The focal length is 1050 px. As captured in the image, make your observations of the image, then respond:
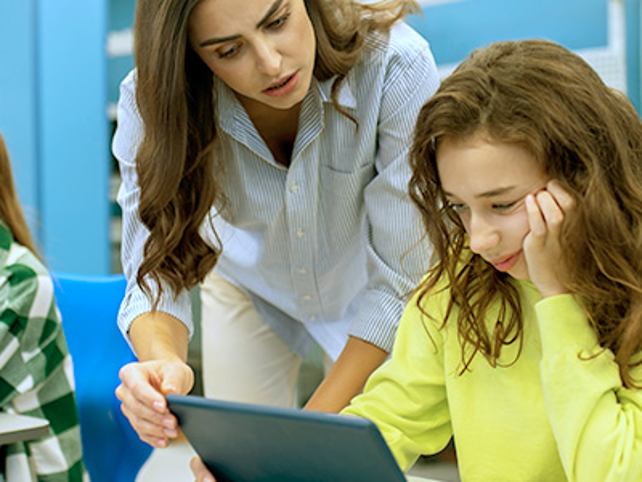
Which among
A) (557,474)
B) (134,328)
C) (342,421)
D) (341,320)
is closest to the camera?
(342,421)

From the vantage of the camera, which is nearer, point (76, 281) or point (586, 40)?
point (76, 281)

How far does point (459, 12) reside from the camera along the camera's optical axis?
5563mm

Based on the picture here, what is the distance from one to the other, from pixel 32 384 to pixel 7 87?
2.27 meters

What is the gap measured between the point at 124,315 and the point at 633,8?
4.00m

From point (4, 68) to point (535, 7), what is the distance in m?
2.70

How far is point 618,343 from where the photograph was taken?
41.0 inches

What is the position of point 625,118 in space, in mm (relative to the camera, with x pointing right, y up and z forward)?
(319, 129, 1113)

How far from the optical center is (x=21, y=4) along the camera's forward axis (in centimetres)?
369

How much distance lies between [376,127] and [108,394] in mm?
693

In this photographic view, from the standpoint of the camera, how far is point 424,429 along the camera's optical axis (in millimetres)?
1219

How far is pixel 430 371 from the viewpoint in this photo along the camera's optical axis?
121 cm

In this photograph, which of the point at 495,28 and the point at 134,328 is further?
the point at 495,28

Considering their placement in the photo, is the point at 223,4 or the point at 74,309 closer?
the point at 223,4

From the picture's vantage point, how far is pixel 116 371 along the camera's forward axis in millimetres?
1811

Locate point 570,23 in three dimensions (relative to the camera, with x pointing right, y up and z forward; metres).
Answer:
(1.21, 1.05, 5.12)

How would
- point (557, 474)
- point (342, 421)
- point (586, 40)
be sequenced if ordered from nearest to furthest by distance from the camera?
point (342, 421)
point (557, 474)
point (586, 40)

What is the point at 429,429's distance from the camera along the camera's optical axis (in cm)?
123

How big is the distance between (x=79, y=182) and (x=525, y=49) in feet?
9.47

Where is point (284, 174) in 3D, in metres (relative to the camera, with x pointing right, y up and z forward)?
(-0.05, 0.10, 1.55)

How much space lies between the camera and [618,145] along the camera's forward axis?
42.6 inches

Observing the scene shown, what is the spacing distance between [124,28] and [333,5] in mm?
5982

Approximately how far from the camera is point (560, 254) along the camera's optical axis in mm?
1044
